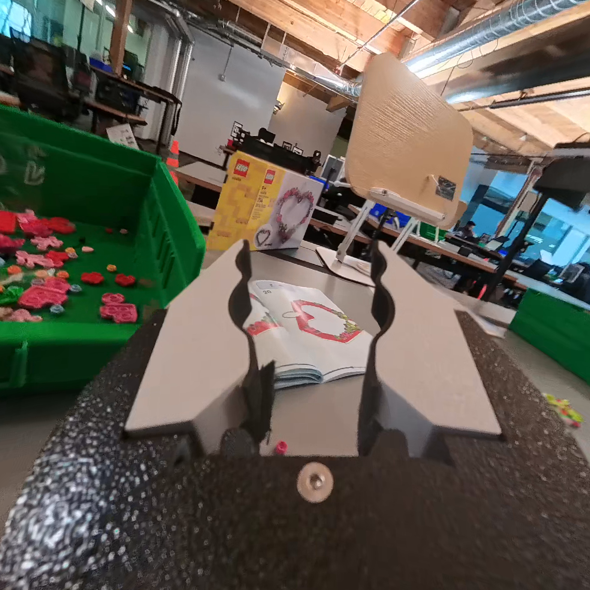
Could you estimate how far the point at 537,58 is from the camera? Answer in a sentence. The estimated depth of the point at 537,58 from the camera is 257.8 cm.
Could you estimate how far the point at 502,530 is from the camera? Answer in a sentence. The estimated depth of the point at 502,530 from the camera is 4.6 cm.
Could you estimate how far the point at 26,400 is from the camera? Answer in a sentence. The estimated depth of the point at 26,400 from the camera is 17.2 cm.
Could you estimate how far the point at 366,504 is from the camera? Answer in a sentence. The estimated depth of the point at 366,504 from the camera is 4.9 cm.
Could you estimate how far the point at 38,150 is from the camera? Answer in a sentence. The estimated depth of the point at 38,150 from the camera is 31.4 cm.
Could you estimate how far the point at 62,378 is from the camera? Answer in a sentence. The estimated depth of the point at 62,378 from the camera is 15.7 cm.
